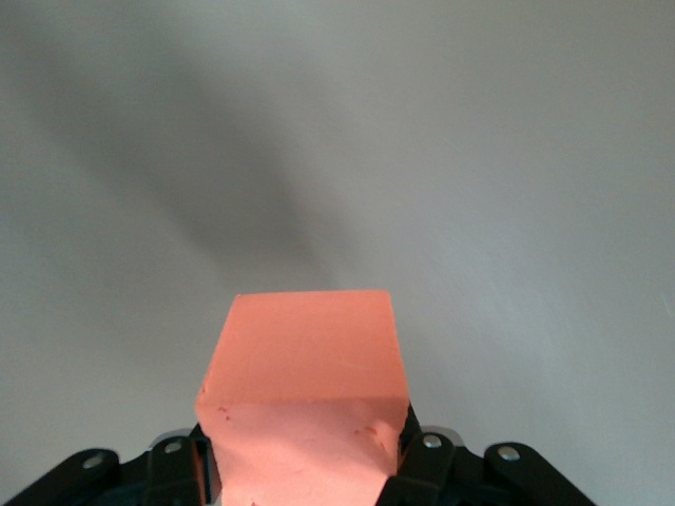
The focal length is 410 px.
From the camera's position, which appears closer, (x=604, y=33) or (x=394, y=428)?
(x=394, y=428)

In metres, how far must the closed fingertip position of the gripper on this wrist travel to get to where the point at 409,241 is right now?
0.16

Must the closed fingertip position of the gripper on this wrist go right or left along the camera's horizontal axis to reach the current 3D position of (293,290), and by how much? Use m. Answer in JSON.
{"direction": "left", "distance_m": 0.024}

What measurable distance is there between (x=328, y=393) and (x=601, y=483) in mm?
330

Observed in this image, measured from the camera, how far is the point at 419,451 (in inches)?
4.31

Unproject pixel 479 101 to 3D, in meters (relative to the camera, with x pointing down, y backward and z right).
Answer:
(-0.100, -0.266, 0.091)

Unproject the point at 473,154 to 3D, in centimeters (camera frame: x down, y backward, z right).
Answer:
(-6.8, -27.6, 9.0)

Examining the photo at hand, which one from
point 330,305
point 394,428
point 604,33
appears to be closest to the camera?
point 394,428

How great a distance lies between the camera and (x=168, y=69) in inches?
10.63

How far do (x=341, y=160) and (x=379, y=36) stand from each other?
8.2cm

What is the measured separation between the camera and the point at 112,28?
267 mm

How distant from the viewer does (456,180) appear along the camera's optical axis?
0.28 metres

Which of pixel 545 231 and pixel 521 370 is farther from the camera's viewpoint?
pixel 521 370

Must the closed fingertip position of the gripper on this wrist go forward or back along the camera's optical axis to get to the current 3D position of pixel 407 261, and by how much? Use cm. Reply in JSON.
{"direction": "forward", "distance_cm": 13.1}

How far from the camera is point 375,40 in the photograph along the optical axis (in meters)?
0.26

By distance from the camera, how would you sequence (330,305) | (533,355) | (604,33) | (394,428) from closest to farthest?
(394,428)
(330,305)
(604,33)
(533,355)

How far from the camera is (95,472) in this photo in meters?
0.10

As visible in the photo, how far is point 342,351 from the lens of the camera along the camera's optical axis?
0.451ft

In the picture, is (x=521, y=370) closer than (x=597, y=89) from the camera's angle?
No

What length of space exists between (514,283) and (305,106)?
192 mm

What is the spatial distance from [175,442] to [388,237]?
8.10 inches

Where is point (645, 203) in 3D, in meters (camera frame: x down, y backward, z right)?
(-0.035, -0.279, 0.211)

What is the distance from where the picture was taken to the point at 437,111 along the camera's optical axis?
10.56 inches

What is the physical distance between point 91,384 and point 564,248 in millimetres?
380

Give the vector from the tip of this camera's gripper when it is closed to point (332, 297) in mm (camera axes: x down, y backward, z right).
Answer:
(-42, -3, 8)

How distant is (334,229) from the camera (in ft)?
0.96

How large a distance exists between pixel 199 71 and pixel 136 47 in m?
0.04
